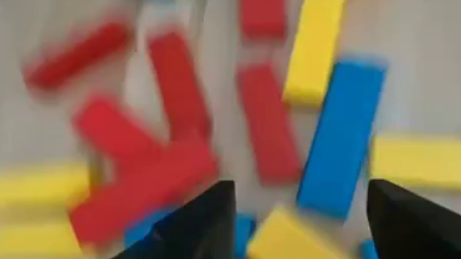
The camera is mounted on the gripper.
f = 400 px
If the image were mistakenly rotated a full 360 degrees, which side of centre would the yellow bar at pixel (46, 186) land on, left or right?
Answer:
Left
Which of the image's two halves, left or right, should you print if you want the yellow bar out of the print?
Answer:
Right
